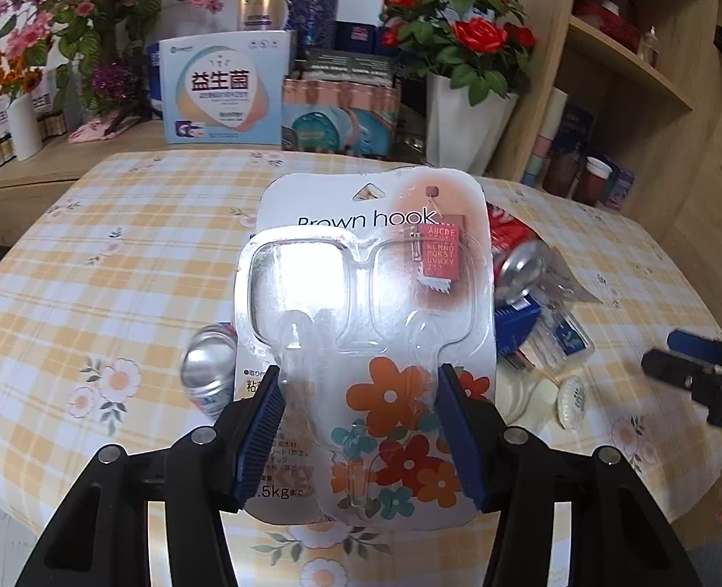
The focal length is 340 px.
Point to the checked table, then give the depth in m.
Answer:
(86, 259), 0.280 m

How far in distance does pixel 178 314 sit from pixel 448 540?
0.867 ft

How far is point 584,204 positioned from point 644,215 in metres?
0.241

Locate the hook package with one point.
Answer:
[366,314]

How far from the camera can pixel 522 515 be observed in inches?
1.93

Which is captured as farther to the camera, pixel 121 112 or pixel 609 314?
pixel 121 112

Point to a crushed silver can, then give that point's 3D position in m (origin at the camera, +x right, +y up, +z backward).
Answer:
[207,366], at (-0.103, -0.050, -0.207)

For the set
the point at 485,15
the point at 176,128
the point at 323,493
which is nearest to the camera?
the point at 323,493

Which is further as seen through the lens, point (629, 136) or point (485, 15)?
point (629, 136)

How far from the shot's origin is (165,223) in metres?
0.343

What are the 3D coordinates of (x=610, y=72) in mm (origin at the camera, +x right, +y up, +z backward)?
(736, 637, -616)

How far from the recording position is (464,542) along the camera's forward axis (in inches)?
6.31

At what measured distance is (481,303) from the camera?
133 millimetres

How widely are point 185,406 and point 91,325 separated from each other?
128 millimetres

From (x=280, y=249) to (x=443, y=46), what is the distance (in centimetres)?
49.4

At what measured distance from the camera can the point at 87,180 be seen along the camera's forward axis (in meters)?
0.403

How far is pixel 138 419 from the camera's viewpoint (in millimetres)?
185

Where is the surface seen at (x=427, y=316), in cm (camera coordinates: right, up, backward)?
(2.6, -0.9, -13.1)

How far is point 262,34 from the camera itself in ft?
1.491

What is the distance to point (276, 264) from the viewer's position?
13.7 cm
